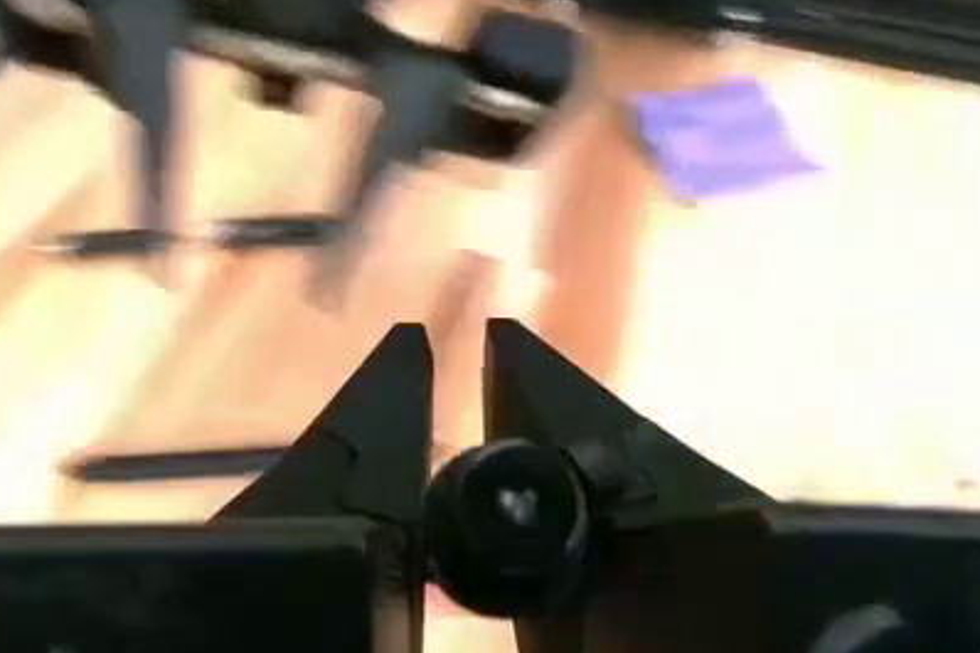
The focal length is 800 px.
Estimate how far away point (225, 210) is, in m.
0.40
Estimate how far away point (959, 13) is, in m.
0.47
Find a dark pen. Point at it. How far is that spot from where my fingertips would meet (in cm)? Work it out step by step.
Where the fingertips would meet: pixel (455, 358), depth ≈ 10.9 cm
Dark pen: pixel (491, 511), depth ≈ 6.5 cm
Forward = object depth - fingertip depth = 6.5 - 10.9 = -4.4 cm
Right of the fingertips ≈ -0.1 cm
Down from the fingertips ≈ 0.5 cm
Straight-line distance = √(forward² + right² + down²) = √((-4.4)² + (-0.1)² + 0.5²) = 4.4 cm
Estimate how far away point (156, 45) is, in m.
0.22
